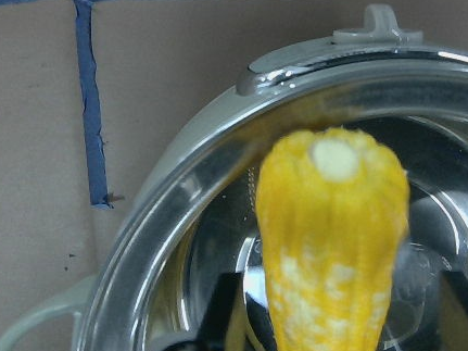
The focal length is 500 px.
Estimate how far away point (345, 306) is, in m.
0.187
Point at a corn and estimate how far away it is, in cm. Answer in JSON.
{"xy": [332, 188], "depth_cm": 17.5}
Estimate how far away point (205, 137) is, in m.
0.171
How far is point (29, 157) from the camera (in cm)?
29.3
